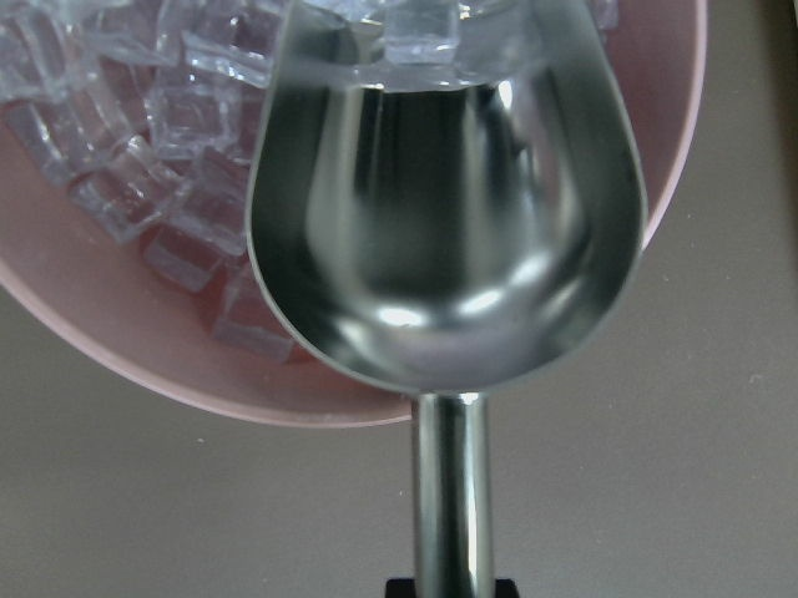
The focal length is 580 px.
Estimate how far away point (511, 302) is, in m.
0.144
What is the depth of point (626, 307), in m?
0.253
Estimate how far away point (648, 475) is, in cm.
25.5
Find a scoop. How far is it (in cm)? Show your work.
Location: (447, 223)
Opposite edges: (269, 300), (615, 298)
Apparent size = √((615 - 269)² + (300 - 298)²) = 346 px
Actual size ≈ 8.5 cm
Depth = focal length · actual size / apparent size = 580 · 8.5 / 346 = 14.2 cm
